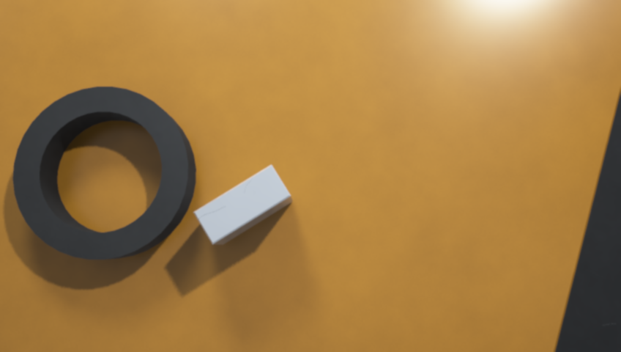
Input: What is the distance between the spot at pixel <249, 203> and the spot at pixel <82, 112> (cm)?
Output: 12.4
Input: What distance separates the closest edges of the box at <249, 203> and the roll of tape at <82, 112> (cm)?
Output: 1.3
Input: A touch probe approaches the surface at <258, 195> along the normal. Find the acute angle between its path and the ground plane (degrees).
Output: 90
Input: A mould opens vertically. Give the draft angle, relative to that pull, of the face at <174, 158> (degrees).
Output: 90
